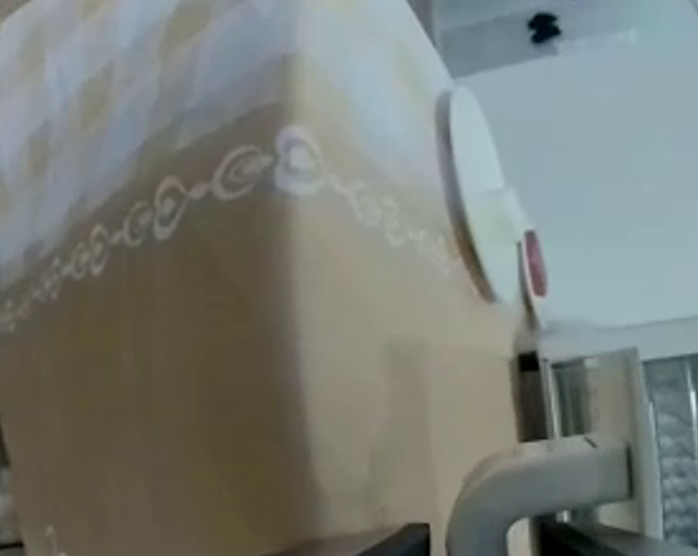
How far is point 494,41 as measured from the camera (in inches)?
113.99

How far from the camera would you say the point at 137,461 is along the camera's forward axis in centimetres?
11.8

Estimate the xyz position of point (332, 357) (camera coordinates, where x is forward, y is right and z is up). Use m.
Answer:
(0.100, -0.005, -0.020)

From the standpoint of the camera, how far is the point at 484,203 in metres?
0.23

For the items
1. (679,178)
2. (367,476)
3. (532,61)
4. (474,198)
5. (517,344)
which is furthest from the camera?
(532,61)

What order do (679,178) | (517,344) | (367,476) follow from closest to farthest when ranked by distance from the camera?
(367,476)
(517,344)
(679,178)

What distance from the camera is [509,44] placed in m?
2.81

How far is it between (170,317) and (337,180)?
0.06 m

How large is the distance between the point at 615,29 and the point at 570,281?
3.15 meters

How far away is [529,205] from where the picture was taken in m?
0.65

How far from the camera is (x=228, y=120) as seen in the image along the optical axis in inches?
4.56

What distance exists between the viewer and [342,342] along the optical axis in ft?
0.34

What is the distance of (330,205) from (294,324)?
1.44 inches

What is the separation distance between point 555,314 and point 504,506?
597 mm

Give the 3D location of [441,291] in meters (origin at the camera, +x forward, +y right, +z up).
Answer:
(0.172, 0.041, -0.006)

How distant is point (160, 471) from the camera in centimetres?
11.0

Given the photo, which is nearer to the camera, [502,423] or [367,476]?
[367,476]

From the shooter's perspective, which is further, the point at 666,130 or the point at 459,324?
the point at 666,130

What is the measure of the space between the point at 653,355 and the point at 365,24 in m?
0.28

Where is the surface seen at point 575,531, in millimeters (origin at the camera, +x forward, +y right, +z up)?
(66, 49, -60)

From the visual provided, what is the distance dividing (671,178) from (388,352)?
689mm

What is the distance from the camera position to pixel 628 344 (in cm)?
22.8

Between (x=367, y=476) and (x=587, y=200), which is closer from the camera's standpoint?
(x=367, y=476)
